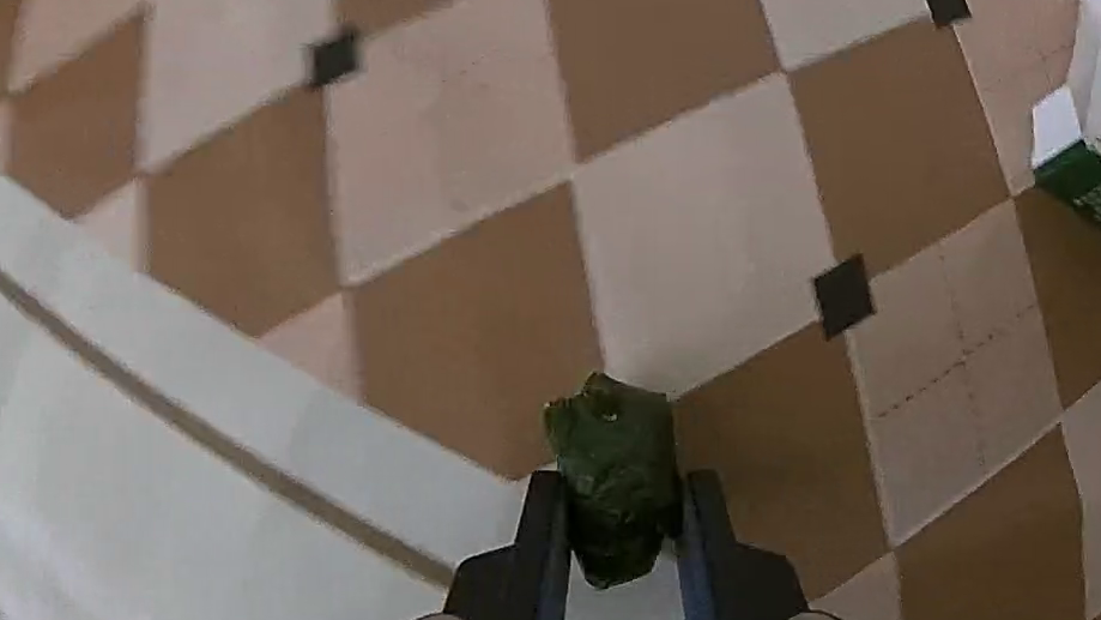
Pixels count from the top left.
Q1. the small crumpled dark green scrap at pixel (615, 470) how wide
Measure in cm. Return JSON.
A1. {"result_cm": 2.0}

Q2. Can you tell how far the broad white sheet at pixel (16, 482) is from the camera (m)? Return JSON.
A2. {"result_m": 0.129}

